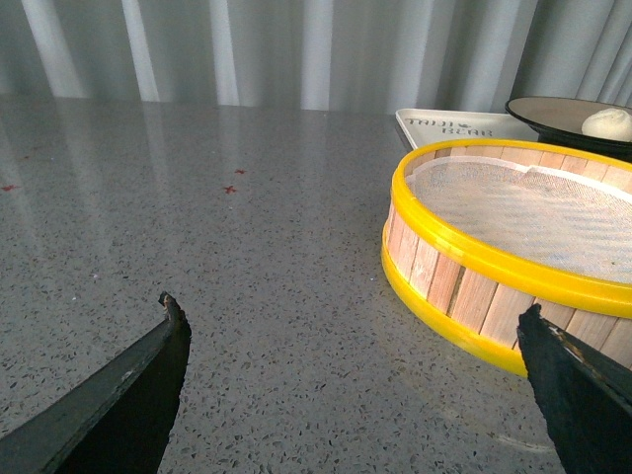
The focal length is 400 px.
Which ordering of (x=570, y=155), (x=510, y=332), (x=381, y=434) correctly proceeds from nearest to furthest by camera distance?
1. (x=381, y=434)
2. (x=510, y=332)
3. (x=570, y=155)

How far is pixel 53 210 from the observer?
1.145ft

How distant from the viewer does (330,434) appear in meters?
0.182

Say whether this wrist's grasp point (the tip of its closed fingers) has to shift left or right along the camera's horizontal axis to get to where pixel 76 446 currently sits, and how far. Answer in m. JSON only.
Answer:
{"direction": "left", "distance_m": 0.045}

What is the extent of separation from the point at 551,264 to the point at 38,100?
2.643 feet

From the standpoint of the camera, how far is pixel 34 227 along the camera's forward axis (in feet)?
1.062

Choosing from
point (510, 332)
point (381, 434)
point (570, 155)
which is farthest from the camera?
point (570, 155)

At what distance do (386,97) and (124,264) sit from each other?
0.568 m

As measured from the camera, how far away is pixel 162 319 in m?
0.240

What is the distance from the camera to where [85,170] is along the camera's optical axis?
42.8cm

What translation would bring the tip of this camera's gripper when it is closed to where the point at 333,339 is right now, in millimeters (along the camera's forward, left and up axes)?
(131, -1, -35)

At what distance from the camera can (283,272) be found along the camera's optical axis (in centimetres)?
28.7

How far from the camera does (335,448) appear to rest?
0.579 ft

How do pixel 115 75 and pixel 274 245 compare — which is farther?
pixel 115 75

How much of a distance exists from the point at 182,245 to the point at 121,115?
0.426 meters

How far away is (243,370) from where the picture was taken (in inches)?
8.29

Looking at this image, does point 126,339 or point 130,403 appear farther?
point 126,339

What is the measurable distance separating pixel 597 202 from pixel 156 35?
0.654 meters

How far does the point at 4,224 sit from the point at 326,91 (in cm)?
51.0

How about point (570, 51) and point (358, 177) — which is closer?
point (358, 177)

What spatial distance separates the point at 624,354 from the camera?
0.631ft

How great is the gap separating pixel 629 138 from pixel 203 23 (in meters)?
0.602

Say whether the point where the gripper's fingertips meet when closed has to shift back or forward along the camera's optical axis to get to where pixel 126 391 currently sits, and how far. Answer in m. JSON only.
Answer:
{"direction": "back", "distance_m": 0.031}

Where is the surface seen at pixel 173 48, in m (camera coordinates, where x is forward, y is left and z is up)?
(0.656, 0.239, 0.326)

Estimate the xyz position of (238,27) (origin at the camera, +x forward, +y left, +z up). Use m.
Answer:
(0.617, 0.122, 0.341)

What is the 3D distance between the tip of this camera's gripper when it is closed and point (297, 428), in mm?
106

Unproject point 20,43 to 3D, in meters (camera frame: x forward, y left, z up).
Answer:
(0.656, 0.496, 0.334)
